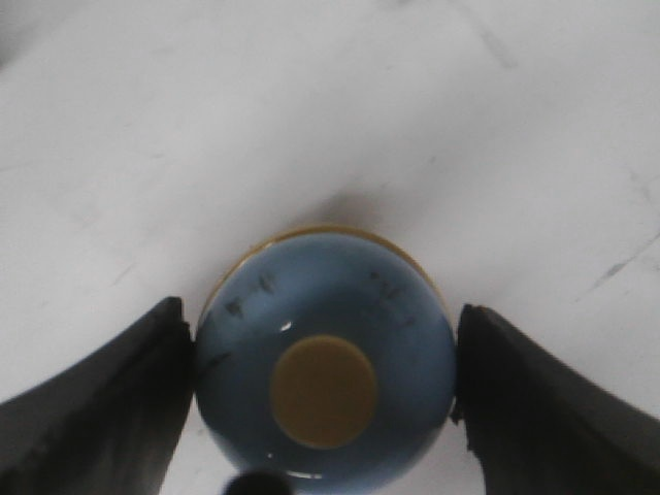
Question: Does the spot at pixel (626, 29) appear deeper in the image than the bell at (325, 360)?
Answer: Yep

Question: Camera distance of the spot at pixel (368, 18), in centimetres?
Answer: Approximately 17.8 cm

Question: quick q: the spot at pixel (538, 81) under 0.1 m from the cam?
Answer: Nope

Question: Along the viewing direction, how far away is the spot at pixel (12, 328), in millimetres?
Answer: Approximately 168 mm

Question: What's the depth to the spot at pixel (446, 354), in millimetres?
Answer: Approximately 107 mm

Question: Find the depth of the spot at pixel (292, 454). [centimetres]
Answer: Approximately 9.6 cm

